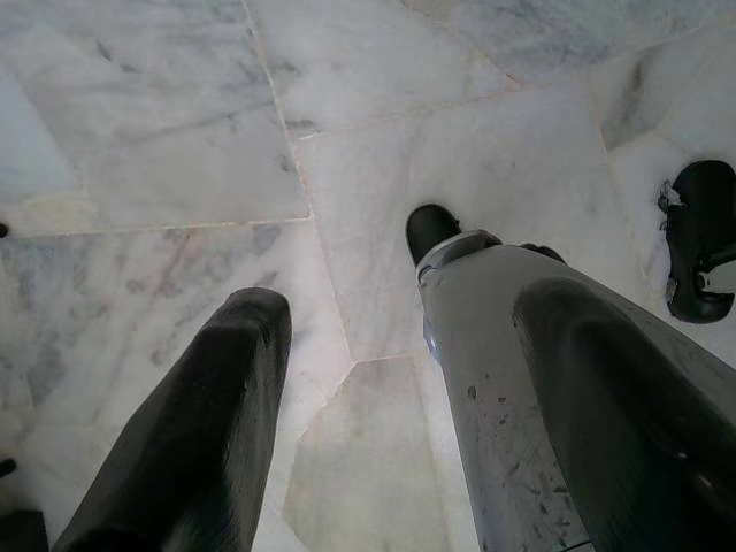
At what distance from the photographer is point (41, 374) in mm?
698

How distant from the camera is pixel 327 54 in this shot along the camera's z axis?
22.80 inches

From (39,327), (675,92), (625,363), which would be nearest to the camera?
(625,363)

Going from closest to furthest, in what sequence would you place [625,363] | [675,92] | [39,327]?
[625,363] → [675,92] → [39,327]

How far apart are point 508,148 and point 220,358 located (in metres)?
0.57

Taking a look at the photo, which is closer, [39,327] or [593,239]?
[593,239]

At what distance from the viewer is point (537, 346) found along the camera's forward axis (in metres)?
0.09

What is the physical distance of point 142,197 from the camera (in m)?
0.64

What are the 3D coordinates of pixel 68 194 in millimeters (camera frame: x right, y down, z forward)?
(-429, -116, 647)

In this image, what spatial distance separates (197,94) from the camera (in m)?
0.60

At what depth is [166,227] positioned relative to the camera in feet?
2.11

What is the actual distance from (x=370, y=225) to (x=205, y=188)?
23.0cm

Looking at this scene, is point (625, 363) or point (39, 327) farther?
point (39, 327)

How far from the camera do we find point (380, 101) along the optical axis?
585mm

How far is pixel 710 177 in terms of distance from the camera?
55.0 centimetres

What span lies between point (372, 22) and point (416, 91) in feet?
0.32

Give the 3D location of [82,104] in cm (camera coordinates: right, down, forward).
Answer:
(-39.3, -23.3, 62.0)

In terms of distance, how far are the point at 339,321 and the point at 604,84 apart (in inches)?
17.48

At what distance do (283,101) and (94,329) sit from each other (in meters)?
0.43

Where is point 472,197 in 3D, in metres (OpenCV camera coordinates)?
(0.123, -0.103, 0.597)

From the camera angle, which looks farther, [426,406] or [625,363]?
[426,406]

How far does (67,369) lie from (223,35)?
1.736 ft

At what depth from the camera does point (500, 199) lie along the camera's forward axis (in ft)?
1.95
